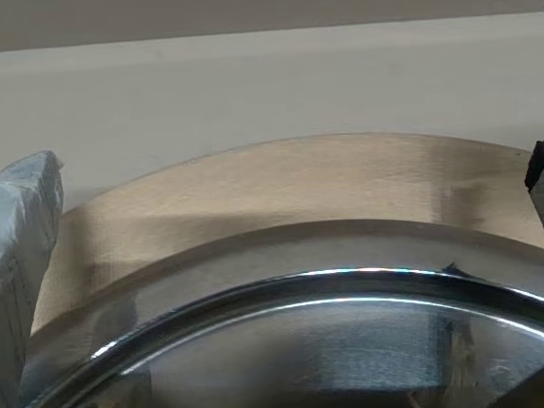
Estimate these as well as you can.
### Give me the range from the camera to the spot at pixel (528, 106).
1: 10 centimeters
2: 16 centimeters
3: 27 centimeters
2

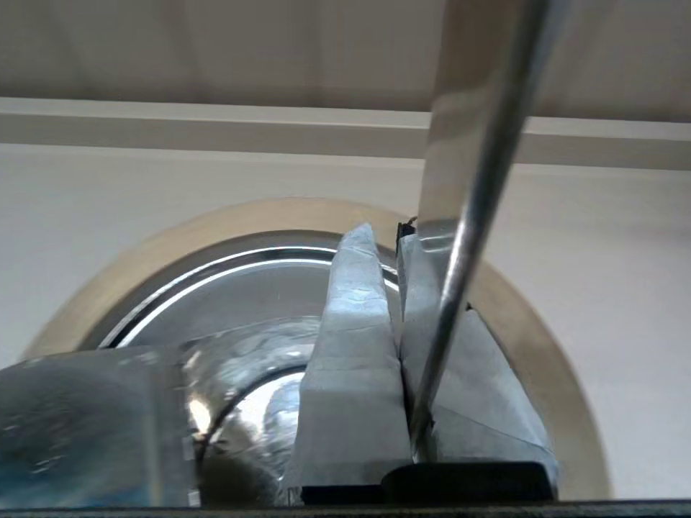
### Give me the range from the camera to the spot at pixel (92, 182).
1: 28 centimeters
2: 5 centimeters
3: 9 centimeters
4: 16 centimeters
1

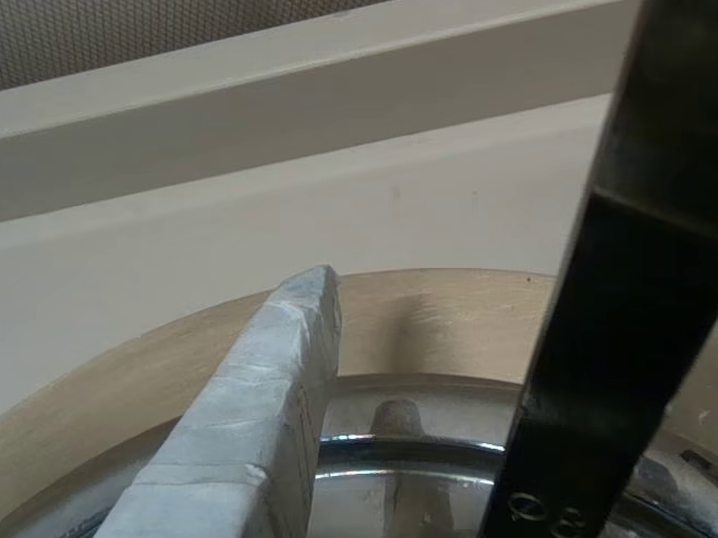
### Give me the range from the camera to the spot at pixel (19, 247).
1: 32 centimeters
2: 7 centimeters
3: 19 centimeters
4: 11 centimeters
3

